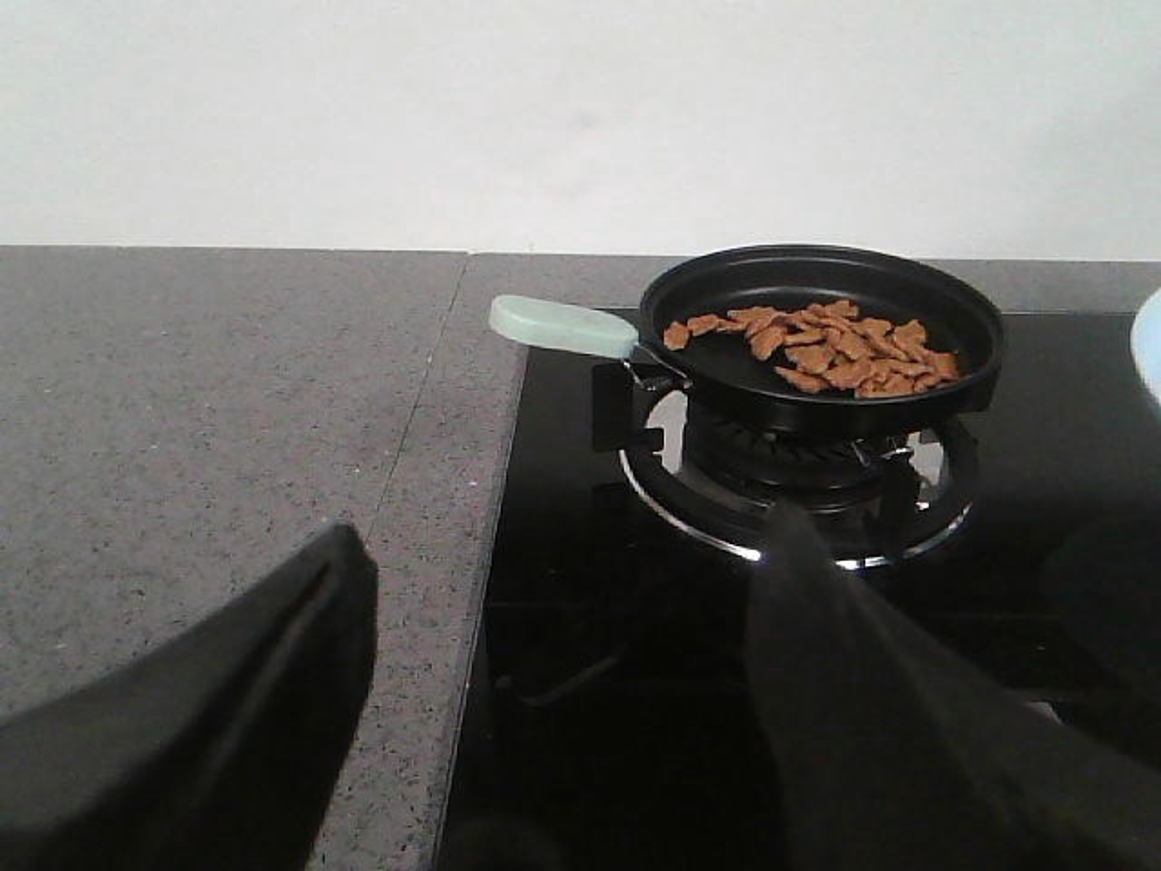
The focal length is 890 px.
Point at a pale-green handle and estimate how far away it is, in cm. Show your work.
Location: (521, 318)
Edges: (491, 314), (637, 340)
Apparent size = sqrt((637 - 491)**2 + (340 - 314)**2) = 148 px
True size ~ 6.2 cm
Distance from the camera = focal length * true size / apparent size = 890 * 6.2 / 148 = 37.3 cm
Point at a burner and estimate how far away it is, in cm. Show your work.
Location: (719, 472)
Edges: (623, 467), (970, 501)
Apparent size = sqrt((970 - 623)**2 + (501 - 467)**2) = 349 px
True size ~ 16.3 cm
Distance from the camera = focal length * true size / apparent size = 890 * 16.3 / 349 = 41.6 cm
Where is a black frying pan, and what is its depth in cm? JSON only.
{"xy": [784, 276], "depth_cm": 48.4}
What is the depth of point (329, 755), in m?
0.100
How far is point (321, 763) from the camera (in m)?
0.098
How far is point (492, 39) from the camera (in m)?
0.617
